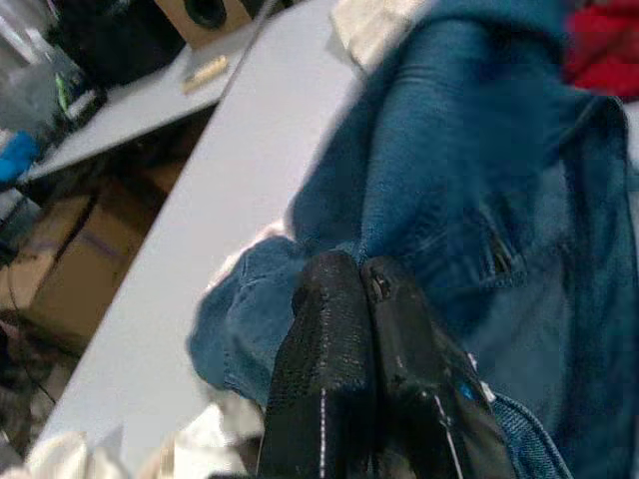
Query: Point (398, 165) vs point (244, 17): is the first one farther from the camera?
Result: nope
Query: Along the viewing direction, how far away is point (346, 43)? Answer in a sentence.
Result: Along the camera's viewing axis, point (346, 43) is 63.4 cm out.
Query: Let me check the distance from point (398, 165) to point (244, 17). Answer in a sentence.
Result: The distance from point (398, 165) to point (244, 17) is 108.7 cm.
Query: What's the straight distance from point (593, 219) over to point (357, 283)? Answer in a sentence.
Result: As the crow flies, point (593, 219) to point (357, 283) is 20.0 cm.
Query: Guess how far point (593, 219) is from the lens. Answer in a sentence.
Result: The camera depth at point (593, 219) is 21.6 cm.
